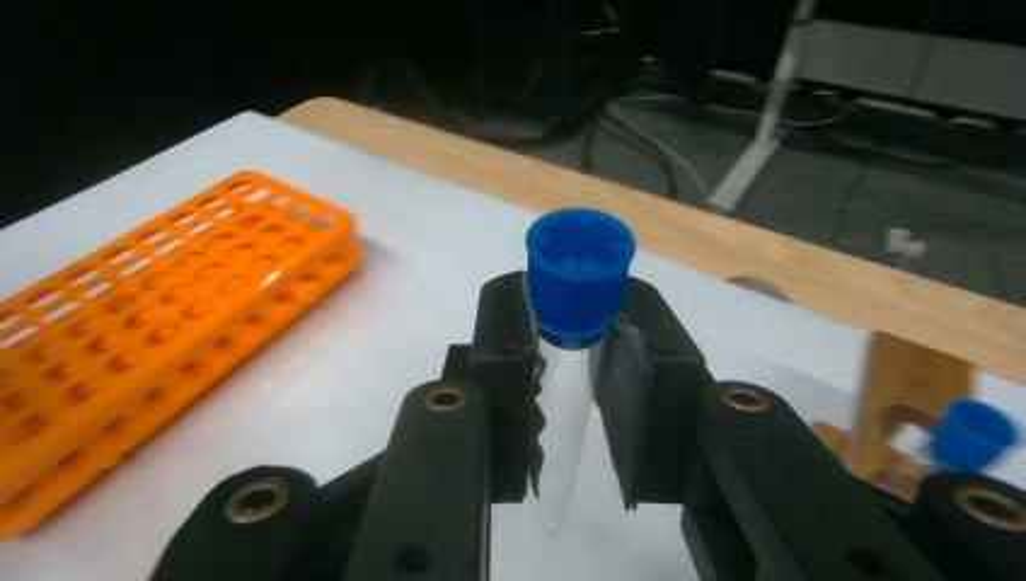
Query: If the camera turned away from the orange rack seen at (x=134, y=328) by mistake, from which edge of the view would the orange rack seen at (x=134, y=328) leave, right or left?
Options: right | left
Result: left
Query: Were the photo reflected across its vertical midline, where would the orange rack seen at (x=134, y=328) end up, left or right?
Options: left | right
Result: right
